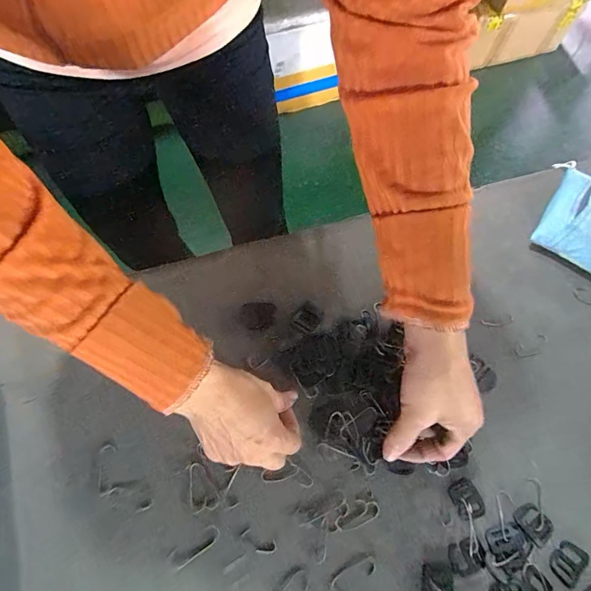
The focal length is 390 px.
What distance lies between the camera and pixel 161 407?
0.29 m

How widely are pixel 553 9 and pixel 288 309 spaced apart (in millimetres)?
1550

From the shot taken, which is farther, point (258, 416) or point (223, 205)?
point (223, 205)

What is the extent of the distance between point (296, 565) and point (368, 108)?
37.2 cm

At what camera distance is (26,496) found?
357mm

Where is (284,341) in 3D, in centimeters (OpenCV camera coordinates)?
(-1.2, 4.9, 41.0)

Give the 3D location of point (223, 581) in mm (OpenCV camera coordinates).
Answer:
(-61, 245, 331)

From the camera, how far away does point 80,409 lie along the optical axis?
0.39 meters

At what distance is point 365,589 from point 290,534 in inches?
3.05

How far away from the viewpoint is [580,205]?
0.44 m

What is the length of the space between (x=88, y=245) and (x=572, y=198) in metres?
0.51

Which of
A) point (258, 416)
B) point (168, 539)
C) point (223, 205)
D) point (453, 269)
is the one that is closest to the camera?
point (453, 269)

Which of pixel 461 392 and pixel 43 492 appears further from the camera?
pixel 43 492

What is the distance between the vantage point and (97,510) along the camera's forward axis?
35.0 cm

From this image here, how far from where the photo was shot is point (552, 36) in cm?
147.3

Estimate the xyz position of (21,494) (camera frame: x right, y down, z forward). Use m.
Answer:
(-0.253, 0.184, 0.358)

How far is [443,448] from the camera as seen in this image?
31.0cm

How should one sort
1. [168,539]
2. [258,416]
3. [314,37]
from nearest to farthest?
[258,416]
[168,539]
[314,37]

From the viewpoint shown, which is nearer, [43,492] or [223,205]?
[43,492]

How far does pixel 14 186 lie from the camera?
24.5 cm

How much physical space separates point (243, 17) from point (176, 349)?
38.1 cm

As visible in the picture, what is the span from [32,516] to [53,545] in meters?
0.03

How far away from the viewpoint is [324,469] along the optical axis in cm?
36.8
